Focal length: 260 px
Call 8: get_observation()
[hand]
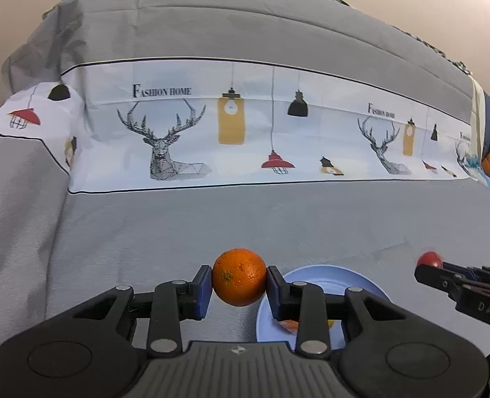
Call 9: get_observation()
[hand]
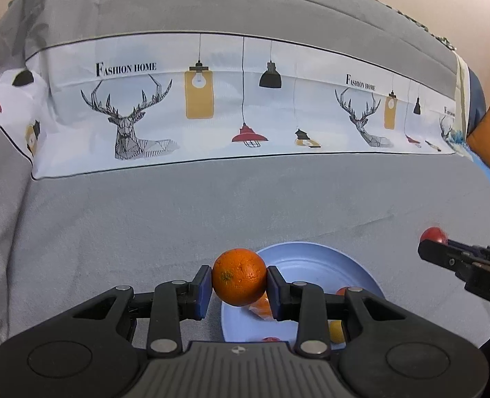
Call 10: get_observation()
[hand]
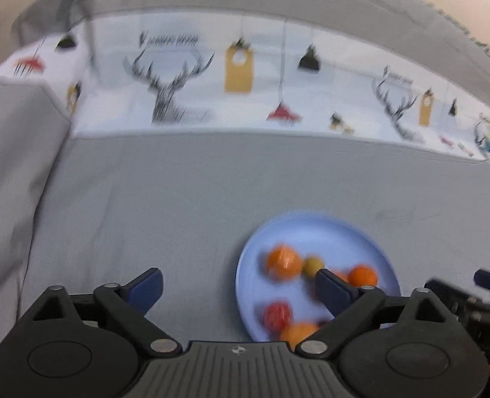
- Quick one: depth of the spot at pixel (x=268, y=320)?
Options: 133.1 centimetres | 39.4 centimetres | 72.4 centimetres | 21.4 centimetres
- 21.4 centimetres
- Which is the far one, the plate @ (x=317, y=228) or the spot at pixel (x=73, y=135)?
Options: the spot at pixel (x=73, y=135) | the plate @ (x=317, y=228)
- the spot at pixel (x=73, y=135)
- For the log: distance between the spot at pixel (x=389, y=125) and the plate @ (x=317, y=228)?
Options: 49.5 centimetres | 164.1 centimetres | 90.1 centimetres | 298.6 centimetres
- 49.5 centimetres
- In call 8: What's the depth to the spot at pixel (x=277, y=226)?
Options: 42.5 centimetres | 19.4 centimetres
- 42.5 centimetres
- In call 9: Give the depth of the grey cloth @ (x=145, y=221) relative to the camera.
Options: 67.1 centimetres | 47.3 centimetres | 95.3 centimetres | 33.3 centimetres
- 33.3 centimetres
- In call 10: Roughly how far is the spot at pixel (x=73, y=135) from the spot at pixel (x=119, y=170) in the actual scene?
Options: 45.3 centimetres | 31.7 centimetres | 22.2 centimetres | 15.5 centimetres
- 15.5 centimetres
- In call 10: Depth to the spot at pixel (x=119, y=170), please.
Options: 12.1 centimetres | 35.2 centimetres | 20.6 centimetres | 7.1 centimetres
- 35.2 centimetres
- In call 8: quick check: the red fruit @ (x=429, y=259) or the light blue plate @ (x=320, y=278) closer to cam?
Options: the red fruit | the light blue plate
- the red fruit
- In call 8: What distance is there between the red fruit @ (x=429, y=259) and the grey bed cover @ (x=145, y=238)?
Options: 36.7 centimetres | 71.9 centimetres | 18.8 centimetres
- 36.7 centimetres
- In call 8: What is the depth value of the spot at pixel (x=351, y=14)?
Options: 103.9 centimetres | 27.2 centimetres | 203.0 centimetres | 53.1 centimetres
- 53.1 centimetres
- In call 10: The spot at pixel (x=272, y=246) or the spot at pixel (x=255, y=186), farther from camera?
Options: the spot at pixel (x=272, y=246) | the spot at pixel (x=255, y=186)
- the spot at pixel (x=255, y=186)
